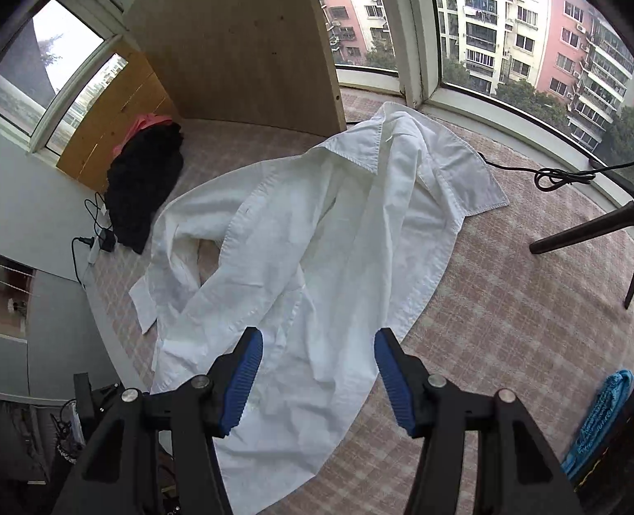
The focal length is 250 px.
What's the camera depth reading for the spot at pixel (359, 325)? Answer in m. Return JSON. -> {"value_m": 0.264}
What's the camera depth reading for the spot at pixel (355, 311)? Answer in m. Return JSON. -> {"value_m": 0.270}
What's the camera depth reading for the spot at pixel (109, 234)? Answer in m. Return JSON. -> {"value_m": 0.482}
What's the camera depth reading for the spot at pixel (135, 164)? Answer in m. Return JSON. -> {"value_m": 0.425}
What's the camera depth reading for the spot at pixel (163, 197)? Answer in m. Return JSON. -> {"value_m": 0.457}
